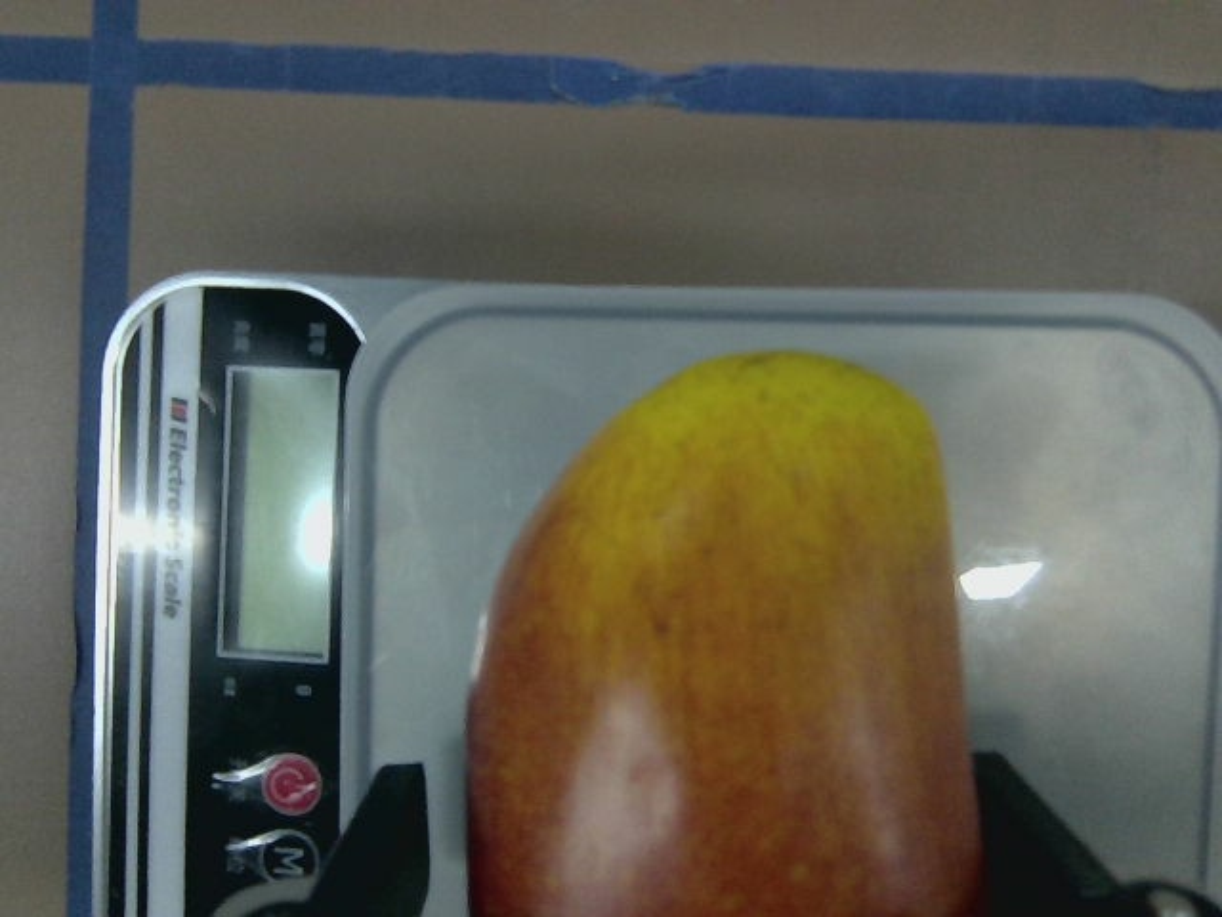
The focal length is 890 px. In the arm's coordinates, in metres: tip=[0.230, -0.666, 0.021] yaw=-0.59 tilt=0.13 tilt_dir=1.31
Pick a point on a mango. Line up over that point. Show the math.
Mango: at (718, 725)
Where the gripper would land: (681, 736)
Offset right in the image ≈ 0.002 m
Offset up in the image ≈ 0.027 m
Image right, in the arm's axes = (cos(yaw), sin(yaw)) = (cos(-0.59), sin(-0.59)) = (0.831, -0.556)
Image up, in the arm's axes = (-sin(yaw), cos(yaw)) = (0.556, 0.831)
Move = offset right × image right + offset up × image up = 0.002 × (0.831, -0.556) + 0.027 × (0.556, 0.831) = (0.017, 0.021) m
Target = tip + move = (0.230, -0.666) + (0.017, 0.021) = (0.247, -0.645) m
Length of the move = √(0.017² + 0.021²) = 0.027 m
Already lined up (within 0.02 m)? 0.027 ≥ 0.02, so no
